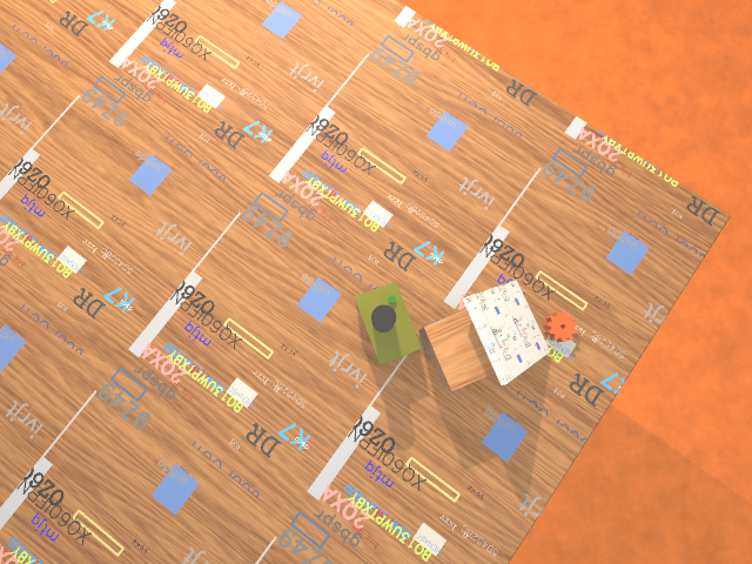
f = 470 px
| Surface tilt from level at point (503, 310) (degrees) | 48 degrees |
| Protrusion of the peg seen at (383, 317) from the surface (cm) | 5.9 centimeters |
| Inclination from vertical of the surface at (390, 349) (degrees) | 90 degrees |
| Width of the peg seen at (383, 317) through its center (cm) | 2.7 centimeters |
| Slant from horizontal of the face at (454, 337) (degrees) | 0 degrees |
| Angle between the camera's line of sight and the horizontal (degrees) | 81 degrees |
